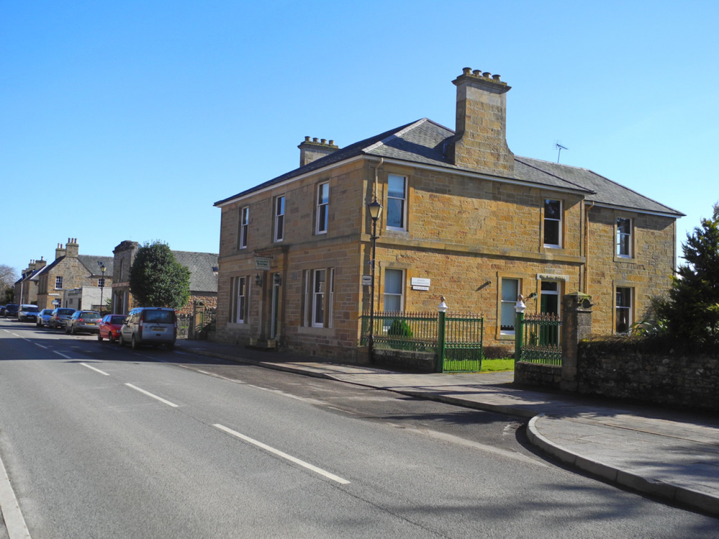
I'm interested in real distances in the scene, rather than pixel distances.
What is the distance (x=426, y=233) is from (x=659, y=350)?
10833mm

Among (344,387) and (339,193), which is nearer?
(344,387)

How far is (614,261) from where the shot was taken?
26625 mm

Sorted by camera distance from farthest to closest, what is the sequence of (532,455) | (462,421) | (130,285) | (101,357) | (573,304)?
(130,285), (101,357), (573,304), (462,421), (532,455)

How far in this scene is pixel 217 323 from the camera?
3105cm

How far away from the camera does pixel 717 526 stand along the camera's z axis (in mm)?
5250

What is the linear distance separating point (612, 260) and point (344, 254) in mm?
12411

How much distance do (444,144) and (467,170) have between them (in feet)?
6.38

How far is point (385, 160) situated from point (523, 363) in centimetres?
898

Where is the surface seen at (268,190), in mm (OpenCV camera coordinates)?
(-3943, -3455, 27094)

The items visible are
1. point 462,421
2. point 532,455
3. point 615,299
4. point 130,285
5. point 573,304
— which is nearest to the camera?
point 532,455

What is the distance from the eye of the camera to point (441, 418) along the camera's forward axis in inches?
414

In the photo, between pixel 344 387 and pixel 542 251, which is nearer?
pixel 344 387

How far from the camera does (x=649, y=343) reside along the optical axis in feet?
39.9

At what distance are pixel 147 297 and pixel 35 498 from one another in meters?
41.5

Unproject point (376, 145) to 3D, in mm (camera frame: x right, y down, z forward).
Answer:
(593, -4307, 21578)

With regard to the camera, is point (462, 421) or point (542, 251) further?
point (542, 251)

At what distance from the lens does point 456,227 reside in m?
22.4

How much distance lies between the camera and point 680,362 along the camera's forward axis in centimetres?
1149

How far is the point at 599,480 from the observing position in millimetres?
6723

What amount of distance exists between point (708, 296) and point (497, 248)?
1177cm

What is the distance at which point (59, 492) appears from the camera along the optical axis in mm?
5688

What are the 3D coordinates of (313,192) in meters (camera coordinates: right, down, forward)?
(-1.78, -2.97, 23.94)
